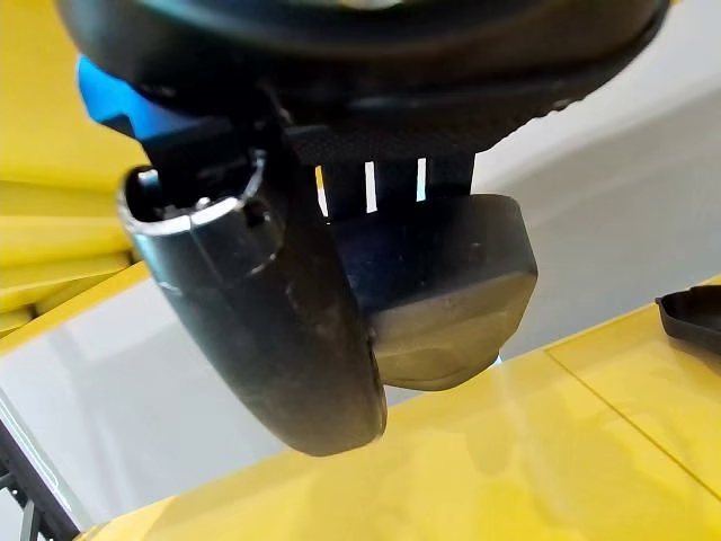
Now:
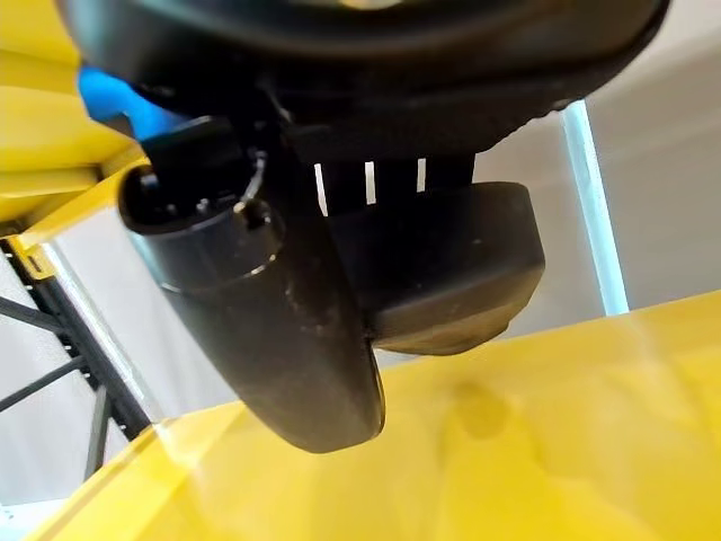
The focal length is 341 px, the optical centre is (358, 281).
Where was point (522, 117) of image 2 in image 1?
on the gripper
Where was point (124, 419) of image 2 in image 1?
[53, 532]
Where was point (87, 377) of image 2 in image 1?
[15, 493]
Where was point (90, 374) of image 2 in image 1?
[18, 491]
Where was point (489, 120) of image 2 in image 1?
on the gripper
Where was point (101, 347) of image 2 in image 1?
[29, 457]
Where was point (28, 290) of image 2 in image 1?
out of view
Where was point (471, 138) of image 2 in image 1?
on the gripper
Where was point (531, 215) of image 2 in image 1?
on the gripper
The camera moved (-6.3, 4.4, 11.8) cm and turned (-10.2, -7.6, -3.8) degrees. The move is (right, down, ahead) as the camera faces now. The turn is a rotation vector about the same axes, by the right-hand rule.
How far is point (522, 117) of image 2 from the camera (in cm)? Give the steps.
Same point in image 1: it moves with the camera, so can't triangulate
Estimated depth ≈ 6.2 cm
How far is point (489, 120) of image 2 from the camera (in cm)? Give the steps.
Same point in image 1: it moves with the camera, so can't triangulate
Estimated depth ≈ 6.2 cm
